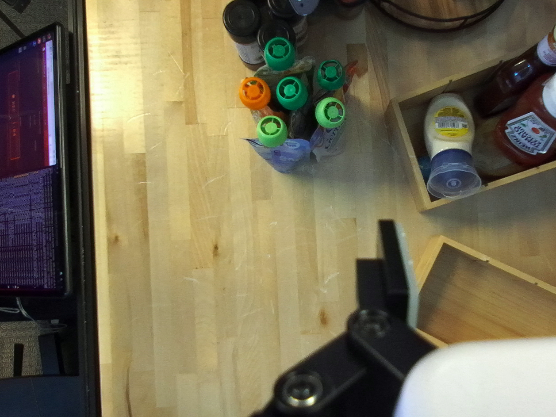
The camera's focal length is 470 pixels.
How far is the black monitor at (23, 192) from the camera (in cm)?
65.8
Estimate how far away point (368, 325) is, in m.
0.104
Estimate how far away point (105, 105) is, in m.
0.631
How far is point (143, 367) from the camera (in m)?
0.625
